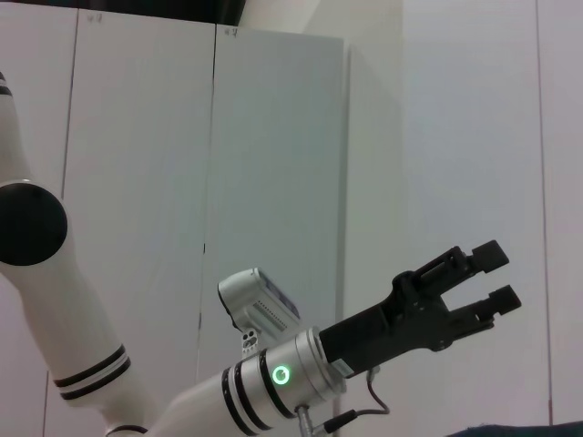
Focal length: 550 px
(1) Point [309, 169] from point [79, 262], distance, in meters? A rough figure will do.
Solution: Around 0.6 m, point to point.
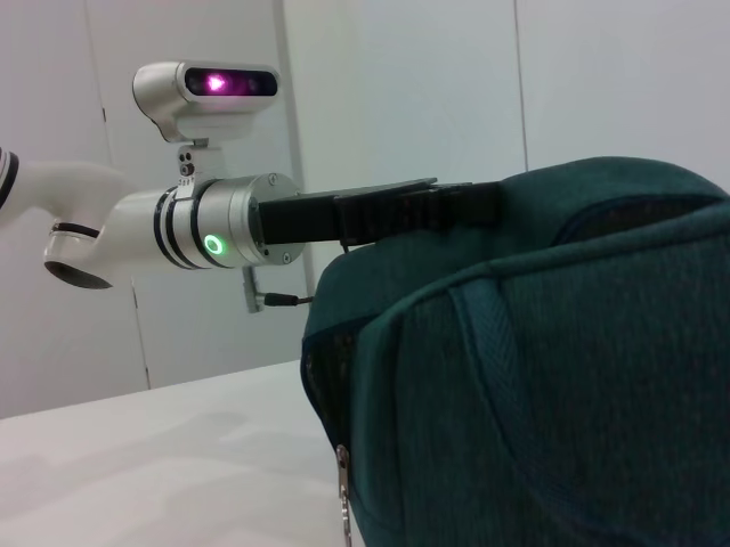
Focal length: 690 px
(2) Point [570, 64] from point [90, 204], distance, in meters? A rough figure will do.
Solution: Around 0.5 m, point to point.
